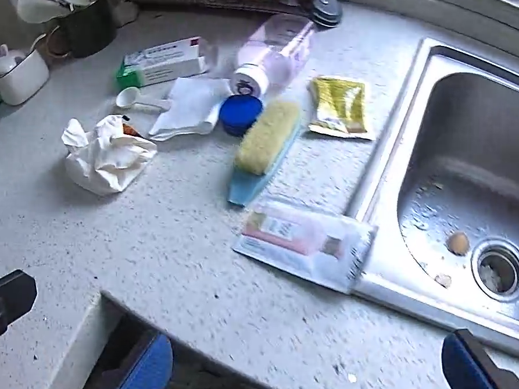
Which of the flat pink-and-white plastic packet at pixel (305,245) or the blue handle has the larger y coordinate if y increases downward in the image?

the flat pink-and-white plastic packet

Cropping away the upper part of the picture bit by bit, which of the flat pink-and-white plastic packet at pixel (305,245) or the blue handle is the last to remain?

the flat pink-and-white plastic packet

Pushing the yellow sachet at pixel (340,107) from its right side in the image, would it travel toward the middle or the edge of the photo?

the middle

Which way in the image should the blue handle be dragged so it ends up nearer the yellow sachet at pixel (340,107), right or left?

right

